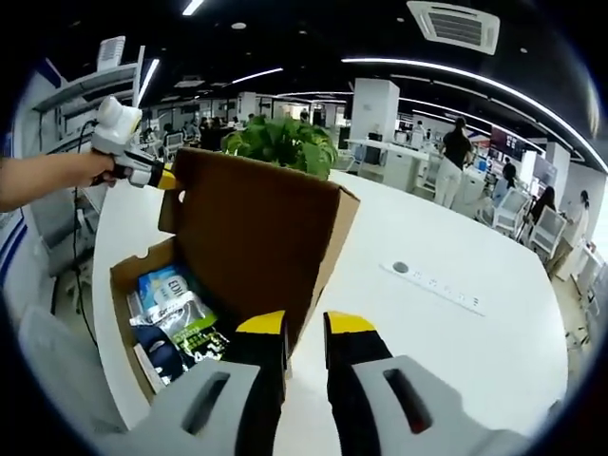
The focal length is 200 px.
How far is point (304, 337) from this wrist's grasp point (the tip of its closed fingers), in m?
0.18

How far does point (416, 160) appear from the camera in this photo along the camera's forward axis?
105.83 inches

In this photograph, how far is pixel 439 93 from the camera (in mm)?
3731

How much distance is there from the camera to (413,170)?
2735mm

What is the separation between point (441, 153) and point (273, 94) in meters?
5.70

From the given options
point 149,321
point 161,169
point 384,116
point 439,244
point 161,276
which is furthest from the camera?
point 384,116

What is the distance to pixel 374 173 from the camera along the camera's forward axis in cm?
408.7

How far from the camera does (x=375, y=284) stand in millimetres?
369

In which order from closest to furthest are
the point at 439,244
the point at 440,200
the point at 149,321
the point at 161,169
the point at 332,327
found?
1. the point at 332,327
2. the point at 149,321
3. the point at 161,169
4. the point at 439,244
5. the point at 440,200

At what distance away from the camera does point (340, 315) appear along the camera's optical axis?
0.319ft

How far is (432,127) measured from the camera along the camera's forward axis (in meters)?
4.79

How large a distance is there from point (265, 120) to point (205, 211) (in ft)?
1.21

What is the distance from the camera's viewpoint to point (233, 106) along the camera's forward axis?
18.457 feet

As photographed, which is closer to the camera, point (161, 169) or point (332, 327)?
point (332, 327)

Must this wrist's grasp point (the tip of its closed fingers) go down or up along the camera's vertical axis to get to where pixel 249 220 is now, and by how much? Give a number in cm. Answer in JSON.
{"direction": "up", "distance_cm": 6.0}

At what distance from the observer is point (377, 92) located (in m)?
4.28

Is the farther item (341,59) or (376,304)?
(341,59)

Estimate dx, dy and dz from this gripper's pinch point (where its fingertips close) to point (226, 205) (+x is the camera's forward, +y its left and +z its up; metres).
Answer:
(0.099, 0.105, 0.078)

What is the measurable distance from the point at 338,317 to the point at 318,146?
1.728 ft

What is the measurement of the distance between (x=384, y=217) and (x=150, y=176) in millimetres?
638

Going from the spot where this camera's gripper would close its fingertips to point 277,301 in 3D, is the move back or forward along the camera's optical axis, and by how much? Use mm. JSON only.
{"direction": "forward", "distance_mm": 59}

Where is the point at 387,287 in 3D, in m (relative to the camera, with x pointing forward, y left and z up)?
(0.362, -0.163, -0.124)

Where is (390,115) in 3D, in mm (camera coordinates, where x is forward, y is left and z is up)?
(4548, -2354, 3009)

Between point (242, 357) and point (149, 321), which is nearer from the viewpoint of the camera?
point (242, 357)

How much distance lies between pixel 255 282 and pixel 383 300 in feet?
0.81

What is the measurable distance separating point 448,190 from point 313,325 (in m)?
2.61

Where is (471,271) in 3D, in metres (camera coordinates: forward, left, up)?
(0.391, -0.449, -0.125)
